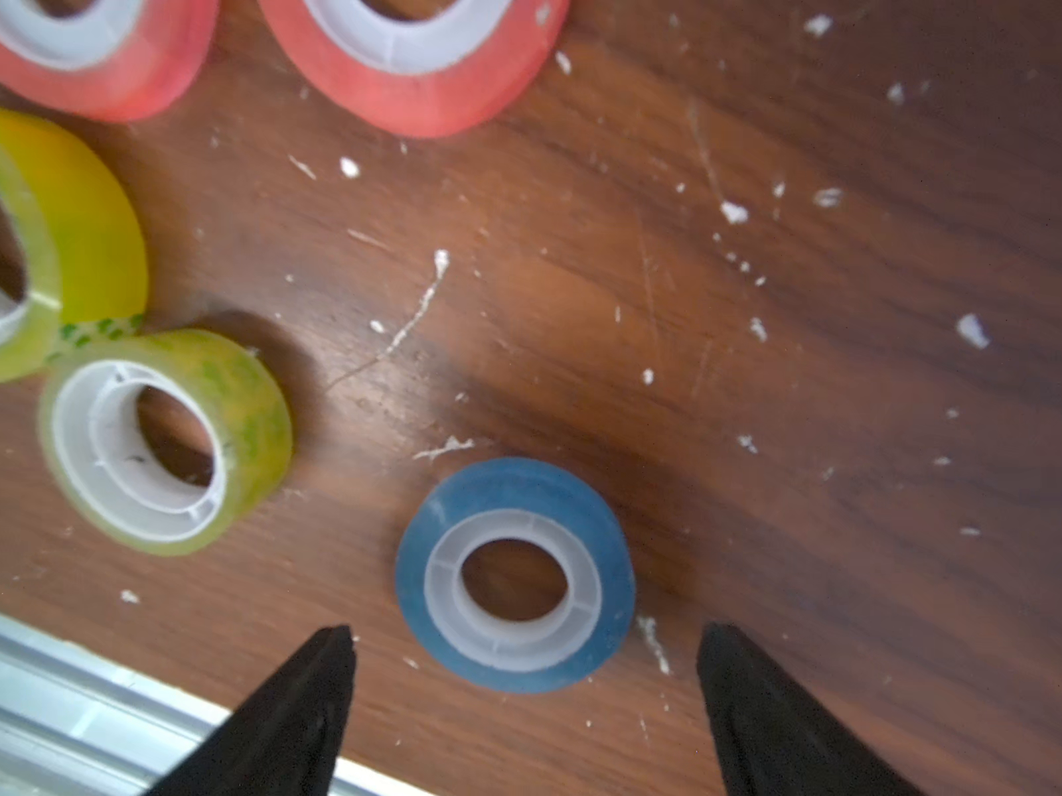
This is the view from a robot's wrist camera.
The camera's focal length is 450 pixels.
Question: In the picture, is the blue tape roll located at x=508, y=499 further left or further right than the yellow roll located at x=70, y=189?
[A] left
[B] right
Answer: [B]

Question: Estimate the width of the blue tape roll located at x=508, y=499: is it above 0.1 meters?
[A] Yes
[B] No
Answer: [B]

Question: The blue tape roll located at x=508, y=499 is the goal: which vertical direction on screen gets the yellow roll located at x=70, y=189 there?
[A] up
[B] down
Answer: [B]

